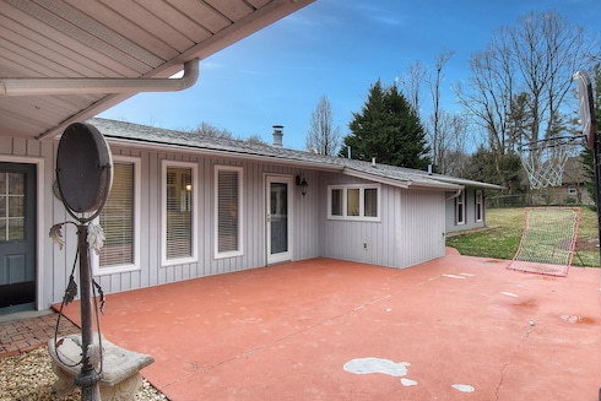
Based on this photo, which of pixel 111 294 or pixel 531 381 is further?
pixel 111 294

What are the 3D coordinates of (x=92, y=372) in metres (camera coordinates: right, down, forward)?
(-1.08, 0.90, 1.94)

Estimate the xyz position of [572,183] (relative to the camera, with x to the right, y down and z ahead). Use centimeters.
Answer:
(1699, -106, 2130)

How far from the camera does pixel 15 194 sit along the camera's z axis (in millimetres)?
4793

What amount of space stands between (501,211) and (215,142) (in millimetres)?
19675

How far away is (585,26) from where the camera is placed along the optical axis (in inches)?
700

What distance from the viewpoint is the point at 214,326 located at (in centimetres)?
421

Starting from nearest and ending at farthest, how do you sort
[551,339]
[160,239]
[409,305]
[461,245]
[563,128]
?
[551,339] → [409,305] → [160,239] → [461,245] → [563,128]

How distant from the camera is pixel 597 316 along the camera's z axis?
4338 mm

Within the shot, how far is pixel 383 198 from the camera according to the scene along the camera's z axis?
7.55 meters

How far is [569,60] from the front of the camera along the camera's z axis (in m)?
18.7

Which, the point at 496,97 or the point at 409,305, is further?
the point at 496,97

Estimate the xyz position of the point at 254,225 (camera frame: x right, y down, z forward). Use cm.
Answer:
(-92, 51, 742)

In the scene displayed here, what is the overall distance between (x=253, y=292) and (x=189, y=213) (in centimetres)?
186

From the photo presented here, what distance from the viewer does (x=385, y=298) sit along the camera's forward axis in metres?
5.27

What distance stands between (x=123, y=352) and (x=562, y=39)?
2460cm

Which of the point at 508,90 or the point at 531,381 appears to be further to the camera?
the point at 508,90

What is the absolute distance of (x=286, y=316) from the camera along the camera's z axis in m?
4.51

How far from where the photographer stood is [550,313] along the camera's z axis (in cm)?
452

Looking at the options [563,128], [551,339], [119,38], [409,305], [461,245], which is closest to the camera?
[119,38]

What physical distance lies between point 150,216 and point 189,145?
1.31m

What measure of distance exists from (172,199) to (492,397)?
530cm

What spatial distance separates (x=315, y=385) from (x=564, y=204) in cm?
2186
